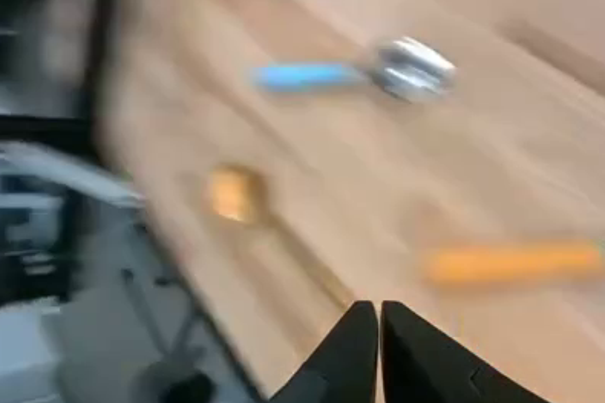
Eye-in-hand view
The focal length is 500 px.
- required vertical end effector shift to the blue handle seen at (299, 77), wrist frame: up 40 mm
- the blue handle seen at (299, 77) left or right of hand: left
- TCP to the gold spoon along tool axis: 259 mm
